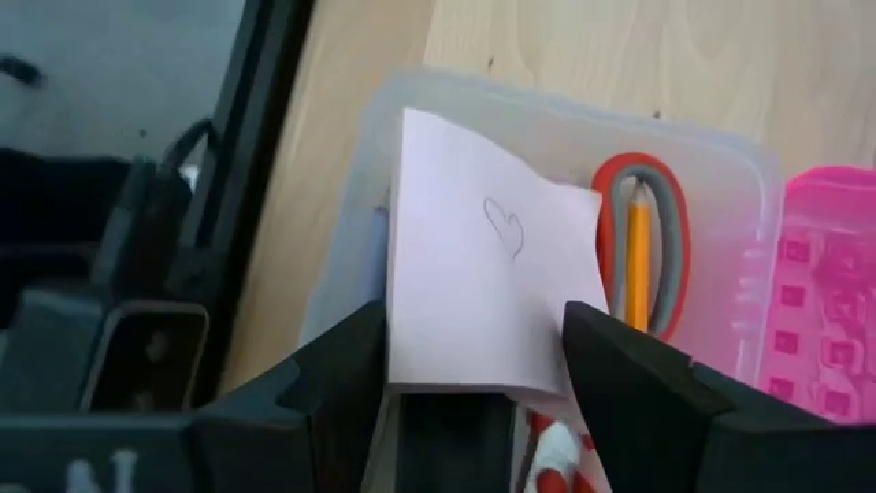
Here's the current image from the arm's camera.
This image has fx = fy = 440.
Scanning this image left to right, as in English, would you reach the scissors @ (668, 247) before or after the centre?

After.

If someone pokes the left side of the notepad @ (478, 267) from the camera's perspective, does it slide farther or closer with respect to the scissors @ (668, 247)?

Closer.

